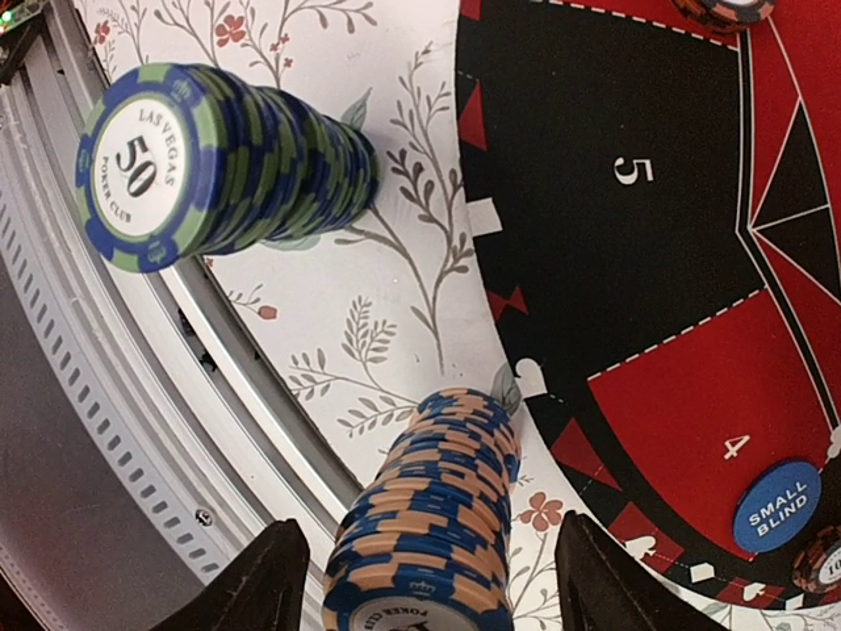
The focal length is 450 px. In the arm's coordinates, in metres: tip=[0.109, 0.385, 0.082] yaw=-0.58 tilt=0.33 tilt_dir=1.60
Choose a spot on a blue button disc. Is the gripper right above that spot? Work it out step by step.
Blue button disc: at (781, 502)
Going straight down, the gripper lands at: (429, 541)
Offset right in the image ≈ 0.142 m
Offset up in the image ≈ -0.041 m, after correcting for the viewing angle (in raw pixels, the point is above the landing spot)
Image right, in the arm's axes = (cos(yaw), sin(yaw)) = (cos(-0.58), sin(-0.58)) = (0.836, -0.548)
Image up, in the arm's axes = (-sin(yaw), cos(yaw)) = (0.548, 0.836)
Move = offset right · image right + offset up · image up = 0.142 · (0.836, -0.548) + (-0.041) · (0.548, 0.836) = (0.096, -0.112) m
New position = tip + move = (0.109, 0.385) + (0.096, -0.112) = (0.205, 0.273) m
Length of the move = √(0.096² + (-0.112)²) = 0.148 m
Lined up (within 0.02 m)? 0.148 ≥ 0.02, so no
